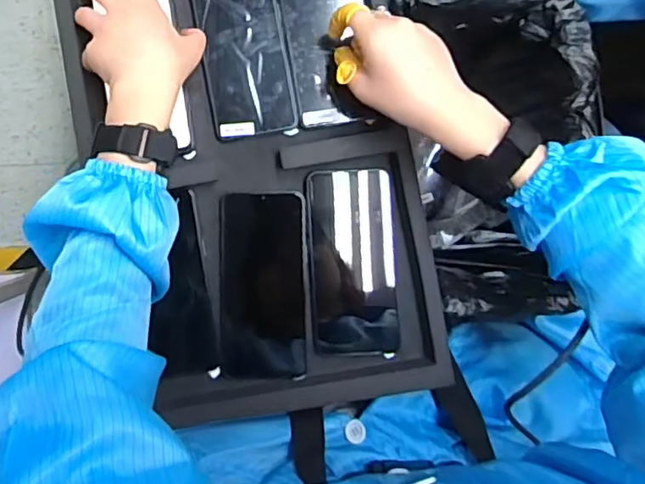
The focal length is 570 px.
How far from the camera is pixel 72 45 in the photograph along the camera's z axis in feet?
1.495

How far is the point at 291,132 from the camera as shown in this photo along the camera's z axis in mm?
518

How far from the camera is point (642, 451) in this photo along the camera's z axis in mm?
393

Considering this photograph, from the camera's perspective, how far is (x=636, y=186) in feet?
1.239

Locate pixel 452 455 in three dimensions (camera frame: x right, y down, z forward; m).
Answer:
(0.105, 0.176, 0.540)

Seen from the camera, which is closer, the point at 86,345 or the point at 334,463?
the point at 86,345

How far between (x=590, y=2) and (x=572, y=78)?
0.091 m

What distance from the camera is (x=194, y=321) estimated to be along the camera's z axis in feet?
1.922

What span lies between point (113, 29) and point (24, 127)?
72.4 cm

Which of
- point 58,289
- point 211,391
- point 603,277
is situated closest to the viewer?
point 58,289

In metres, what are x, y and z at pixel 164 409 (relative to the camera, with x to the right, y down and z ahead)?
(-0.142, 0.144, 0.518)

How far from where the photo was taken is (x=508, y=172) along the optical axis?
15.98 inches

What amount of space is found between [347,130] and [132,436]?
303 mm

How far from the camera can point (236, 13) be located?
0.490m

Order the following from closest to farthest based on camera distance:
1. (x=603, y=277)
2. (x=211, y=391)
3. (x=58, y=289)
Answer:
1. (x=58, y=289)
2. (x=603, y=277)
3. (x=211, y=391)

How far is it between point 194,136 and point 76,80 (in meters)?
0.114

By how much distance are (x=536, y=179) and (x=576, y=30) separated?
0.238 m

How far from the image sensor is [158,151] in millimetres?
391

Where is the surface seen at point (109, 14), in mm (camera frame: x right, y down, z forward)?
(-168, -179, 416)

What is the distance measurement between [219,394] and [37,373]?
21.6cm

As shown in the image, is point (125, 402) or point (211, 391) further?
point (211, 391)

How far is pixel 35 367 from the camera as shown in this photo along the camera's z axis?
1.091 feet
